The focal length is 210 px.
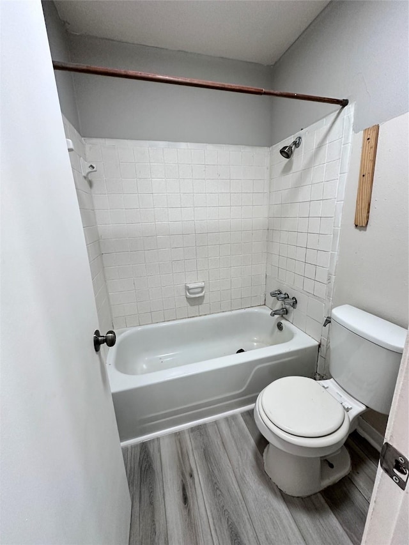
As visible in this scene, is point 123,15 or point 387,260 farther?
point 123,15

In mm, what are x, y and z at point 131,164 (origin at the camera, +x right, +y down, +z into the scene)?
(-552, -822, 1634)

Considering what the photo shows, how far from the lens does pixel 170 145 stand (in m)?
1.69

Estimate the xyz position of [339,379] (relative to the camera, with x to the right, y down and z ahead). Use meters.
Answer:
(0.72, 0.58, 1.16)

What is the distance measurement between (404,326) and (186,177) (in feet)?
5.51

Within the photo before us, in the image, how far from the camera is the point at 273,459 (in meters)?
1.09

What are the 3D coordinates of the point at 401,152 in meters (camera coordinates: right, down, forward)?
(0.89, -0.54, 0.97)

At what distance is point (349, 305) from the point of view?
127 centimetres

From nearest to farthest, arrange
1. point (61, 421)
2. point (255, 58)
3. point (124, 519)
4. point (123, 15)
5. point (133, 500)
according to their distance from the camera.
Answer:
point (61, 421) < point (124, 519) < point (133, 500) < point (123, 15) < point (255, 58)

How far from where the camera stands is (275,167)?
1.85 meters

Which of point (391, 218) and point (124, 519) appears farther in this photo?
point (391, 218)

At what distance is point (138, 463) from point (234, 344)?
1.16 metres

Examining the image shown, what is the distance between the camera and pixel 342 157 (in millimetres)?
1255

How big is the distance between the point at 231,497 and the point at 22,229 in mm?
1391

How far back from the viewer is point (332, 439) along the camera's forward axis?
0.88 m

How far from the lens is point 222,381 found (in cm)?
138

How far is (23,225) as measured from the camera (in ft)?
1.22

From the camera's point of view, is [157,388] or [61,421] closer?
[61,421]

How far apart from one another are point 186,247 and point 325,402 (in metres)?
1.41

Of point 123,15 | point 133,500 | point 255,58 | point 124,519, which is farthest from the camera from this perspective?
point 255,58

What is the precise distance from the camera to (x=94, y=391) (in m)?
0.65

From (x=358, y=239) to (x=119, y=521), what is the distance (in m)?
1.65

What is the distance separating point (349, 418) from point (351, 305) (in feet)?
1.95
